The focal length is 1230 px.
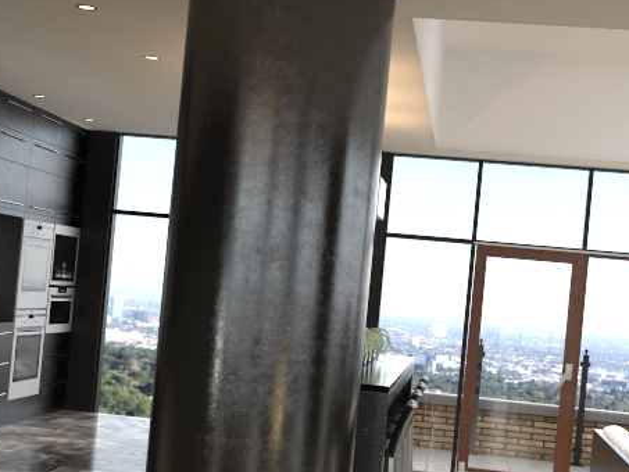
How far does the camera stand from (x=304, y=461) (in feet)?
14.9

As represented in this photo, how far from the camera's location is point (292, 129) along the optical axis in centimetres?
449

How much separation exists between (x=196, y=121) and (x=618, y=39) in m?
5.94

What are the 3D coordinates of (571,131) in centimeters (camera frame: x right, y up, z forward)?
(205, 83, 992)

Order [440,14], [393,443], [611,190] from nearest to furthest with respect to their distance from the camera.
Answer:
[440,14]
[393,443]
[611,190]

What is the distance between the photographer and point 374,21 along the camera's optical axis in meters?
4.73

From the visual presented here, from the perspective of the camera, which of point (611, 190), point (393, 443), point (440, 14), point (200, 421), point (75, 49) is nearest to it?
point (200, 421)

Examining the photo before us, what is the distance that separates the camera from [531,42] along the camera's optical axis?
9822 mm

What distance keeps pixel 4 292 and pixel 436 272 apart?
3.65 m

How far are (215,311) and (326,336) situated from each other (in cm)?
45

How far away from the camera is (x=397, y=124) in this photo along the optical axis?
884 cm

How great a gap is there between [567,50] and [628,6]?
5.07 m

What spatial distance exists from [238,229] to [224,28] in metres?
0.73

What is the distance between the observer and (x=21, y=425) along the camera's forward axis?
31.3 feet

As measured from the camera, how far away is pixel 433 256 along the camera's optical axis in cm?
1061

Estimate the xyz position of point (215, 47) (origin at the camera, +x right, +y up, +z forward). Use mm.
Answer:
(-360, 683, 4473)

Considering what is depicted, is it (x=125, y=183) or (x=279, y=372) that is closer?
(x=279, y=372)

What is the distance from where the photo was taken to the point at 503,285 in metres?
10.4

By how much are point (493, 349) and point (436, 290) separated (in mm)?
694

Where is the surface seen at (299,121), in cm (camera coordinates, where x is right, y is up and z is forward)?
(-6, 42, 450)

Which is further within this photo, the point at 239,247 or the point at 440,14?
the point at 440,14

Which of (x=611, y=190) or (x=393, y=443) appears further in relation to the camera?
(x=611, y=190)

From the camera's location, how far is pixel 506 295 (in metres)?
10.4
